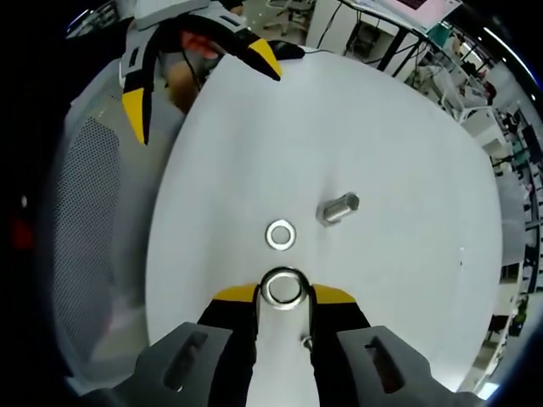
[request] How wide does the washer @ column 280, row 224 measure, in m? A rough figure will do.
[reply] ~0.03 meters
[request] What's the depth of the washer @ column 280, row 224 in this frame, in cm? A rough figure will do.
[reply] ~21 centimeters
